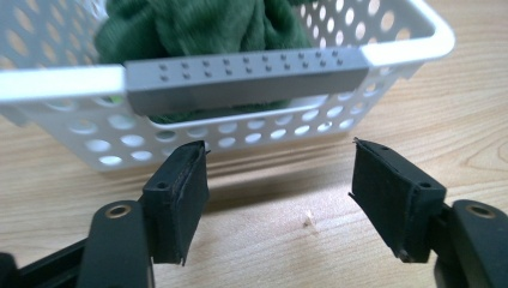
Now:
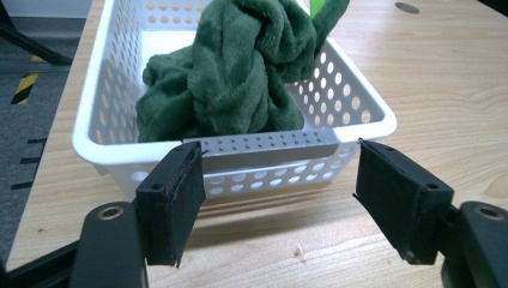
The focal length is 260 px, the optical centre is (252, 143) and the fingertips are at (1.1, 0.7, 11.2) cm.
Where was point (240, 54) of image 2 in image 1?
out of view
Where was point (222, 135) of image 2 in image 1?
[189, 55]
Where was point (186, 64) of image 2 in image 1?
out of view
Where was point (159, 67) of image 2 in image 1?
out of view
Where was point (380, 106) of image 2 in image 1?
[427, 17]
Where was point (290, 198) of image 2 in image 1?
[297, 155]
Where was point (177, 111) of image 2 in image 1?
[138, 38]
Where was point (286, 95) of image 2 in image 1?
[290, 14]
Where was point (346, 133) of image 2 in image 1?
[381, 53]
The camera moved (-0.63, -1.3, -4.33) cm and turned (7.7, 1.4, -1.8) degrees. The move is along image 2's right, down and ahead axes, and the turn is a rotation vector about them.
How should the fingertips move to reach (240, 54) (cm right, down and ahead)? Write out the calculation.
In image 1: out of view, so can't triangulate
Depth ≈ 15.3 cm
Right of the camera = (x − centre x) × depth / focal length = (240 − 252) × 15.3 / 260 = -0.7 cm
Down from the camera = (y − centre y) × depth / focal length = (54 − 143) × 15.3 / 260 = -5.2 cm
Offset = (right, down, depth) − fingertips = (-0.7, -5.2, 15.3) − (1.1, 0.7, 11.2) = (-1.8, -5.9, 4.1) cm
Would closing now pinch that exact spot? no
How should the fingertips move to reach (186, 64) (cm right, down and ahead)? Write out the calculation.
In image 1: out of view, so can't triangulate
Depth ≈ 22.5 cm
Right of the camera = (x − centre x) × depth / focal length = (186 − 252) × 22.5 / 260 = -5.7 cm
Down from the camera = (y − centre y) × depth / focal length = (64 − 143) × 22.5 / 260 = -6.8 cm
Offset = (right, down, depth) − fingertips = (-5.7, -6.8, 22.5) − (1.1, 0.7, 11.2) = (-6.8, -7.5, 11.3) cm
Would closing now pinch that exact spot? no
